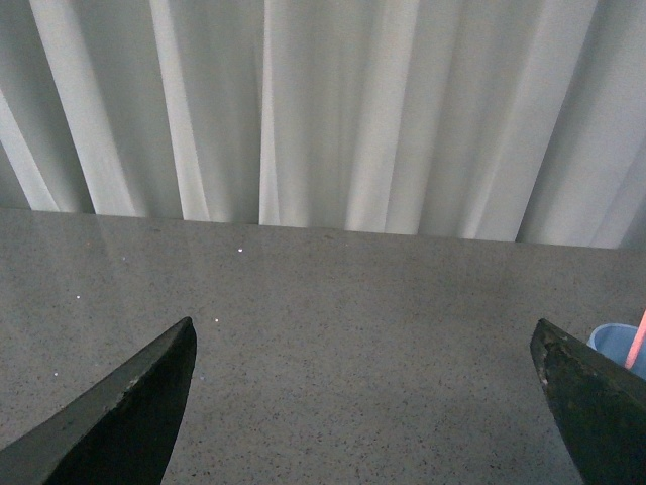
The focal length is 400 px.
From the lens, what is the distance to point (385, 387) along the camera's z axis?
405 mm

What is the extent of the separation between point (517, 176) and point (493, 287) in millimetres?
172

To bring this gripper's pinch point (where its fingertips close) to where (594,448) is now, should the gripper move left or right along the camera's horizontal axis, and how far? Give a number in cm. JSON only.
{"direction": "right", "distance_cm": 4.5}

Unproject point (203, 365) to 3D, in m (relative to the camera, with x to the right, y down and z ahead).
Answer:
(-0.126, 0.124, 0.426)

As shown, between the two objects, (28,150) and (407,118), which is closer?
(407,118)

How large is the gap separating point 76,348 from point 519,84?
2.046ft

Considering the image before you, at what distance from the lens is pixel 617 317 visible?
1.641 ft

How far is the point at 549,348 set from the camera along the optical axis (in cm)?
9.1

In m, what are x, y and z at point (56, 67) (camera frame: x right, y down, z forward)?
(-0.368, -0.250, 0.550)

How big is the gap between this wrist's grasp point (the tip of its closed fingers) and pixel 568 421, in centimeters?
4.9

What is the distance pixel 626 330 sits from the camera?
34.7cm

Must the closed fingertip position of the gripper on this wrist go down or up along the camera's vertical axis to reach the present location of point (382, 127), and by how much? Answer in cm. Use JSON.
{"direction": "up", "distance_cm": 19.0}

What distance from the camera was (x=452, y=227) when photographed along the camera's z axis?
26.68 inches

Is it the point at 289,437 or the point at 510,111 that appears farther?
the point at 510,111

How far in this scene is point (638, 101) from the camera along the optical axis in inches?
20.16

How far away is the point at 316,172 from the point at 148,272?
28.9 centimetres

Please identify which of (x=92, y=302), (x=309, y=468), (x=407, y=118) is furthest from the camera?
(x=407, y=118)

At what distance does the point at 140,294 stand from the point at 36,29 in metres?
0.406

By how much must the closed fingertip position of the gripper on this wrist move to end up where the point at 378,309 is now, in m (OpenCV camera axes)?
(0.061, 0.056, 0.406)

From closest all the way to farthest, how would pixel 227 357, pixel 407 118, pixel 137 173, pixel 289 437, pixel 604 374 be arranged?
pixel 604 374 < pixel 289 437 < pixel 227 357 < pixel 407 118 < pixel 137 173

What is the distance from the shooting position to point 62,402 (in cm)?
38.2

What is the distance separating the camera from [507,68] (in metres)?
0.525

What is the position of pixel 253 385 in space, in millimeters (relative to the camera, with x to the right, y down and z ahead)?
(-69, 138, 405)

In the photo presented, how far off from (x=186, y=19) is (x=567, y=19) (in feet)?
1.514

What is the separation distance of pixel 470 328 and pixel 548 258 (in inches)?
9.32

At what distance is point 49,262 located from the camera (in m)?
0.589
